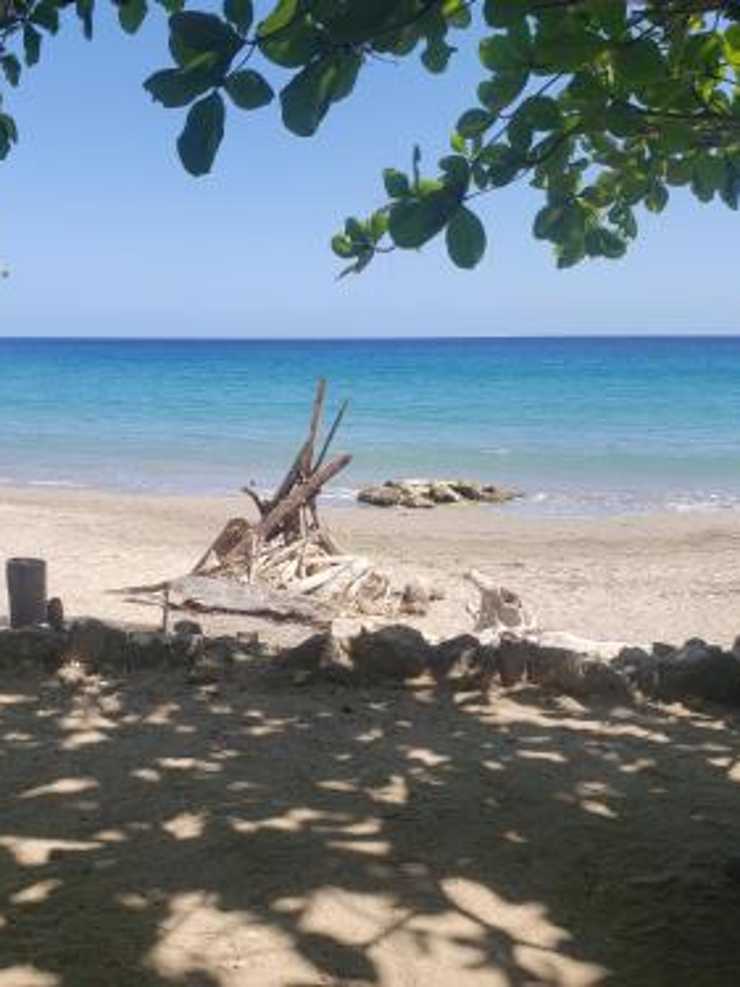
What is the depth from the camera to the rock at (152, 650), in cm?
646.1
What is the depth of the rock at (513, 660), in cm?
610.2
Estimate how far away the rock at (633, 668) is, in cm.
607.8
